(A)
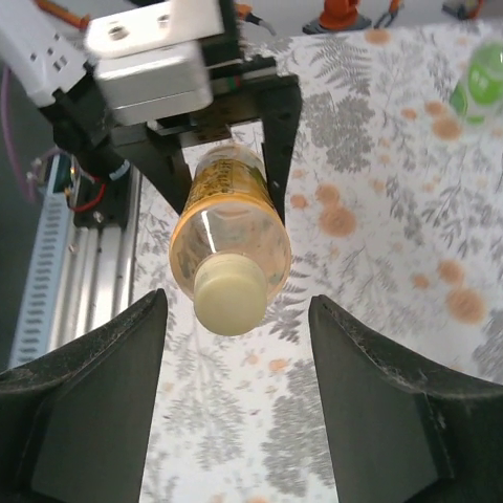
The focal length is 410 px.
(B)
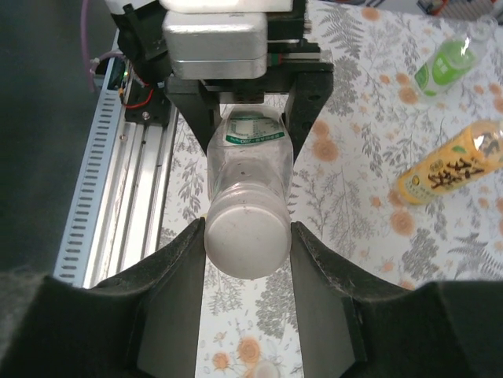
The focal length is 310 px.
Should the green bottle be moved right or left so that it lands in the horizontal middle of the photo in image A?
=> left
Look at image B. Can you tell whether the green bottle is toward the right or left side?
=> right
